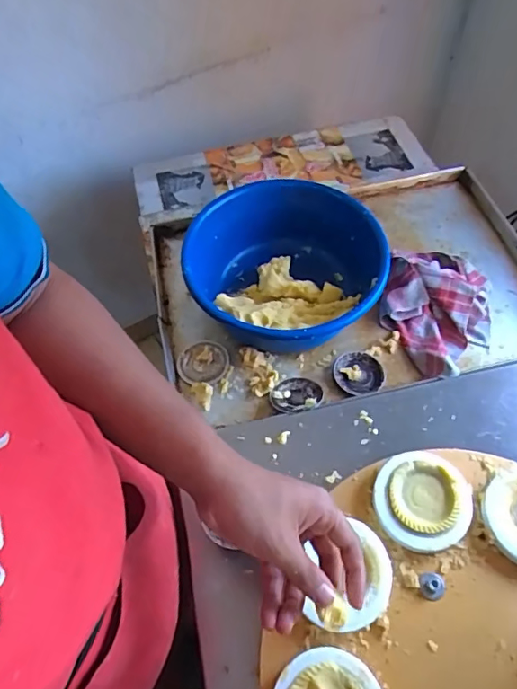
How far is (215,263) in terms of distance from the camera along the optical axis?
2.697 ft

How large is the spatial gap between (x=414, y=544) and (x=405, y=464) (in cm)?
7.9

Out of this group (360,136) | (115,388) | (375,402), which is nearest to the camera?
(115,388)

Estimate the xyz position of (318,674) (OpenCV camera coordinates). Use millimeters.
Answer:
(53, 288, 462)

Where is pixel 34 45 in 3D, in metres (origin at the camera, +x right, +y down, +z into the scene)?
(-0.372, -0.499, 0.836)

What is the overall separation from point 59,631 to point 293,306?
1.811 feet

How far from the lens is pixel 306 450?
639 mm

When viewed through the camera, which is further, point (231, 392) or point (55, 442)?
point (231, 392)

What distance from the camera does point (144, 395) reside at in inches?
16.21

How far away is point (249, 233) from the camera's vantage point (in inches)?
32.66

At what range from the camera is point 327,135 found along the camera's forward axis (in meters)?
1.041

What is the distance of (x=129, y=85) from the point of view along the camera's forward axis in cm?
104.7

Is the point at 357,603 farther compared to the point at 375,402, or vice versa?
the point at 375,402

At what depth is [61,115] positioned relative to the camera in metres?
0.935

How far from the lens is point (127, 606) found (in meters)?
0.414

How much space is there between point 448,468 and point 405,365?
0.233 m

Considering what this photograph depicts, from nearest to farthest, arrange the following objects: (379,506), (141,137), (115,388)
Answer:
(115,388), (379,506), (141,137)

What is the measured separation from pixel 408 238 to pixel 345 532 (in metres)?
0.608

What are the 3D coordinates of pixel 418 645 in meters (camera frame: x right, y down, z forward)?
(0.150, 0.280, 0.486)

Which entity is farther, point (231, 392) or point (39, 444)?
point (231, 392)

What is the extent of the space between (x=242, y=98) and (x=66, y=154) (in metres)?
0.411

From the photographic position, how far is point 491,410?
2.131 ft

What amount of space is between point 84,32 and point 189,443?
84.7 cm
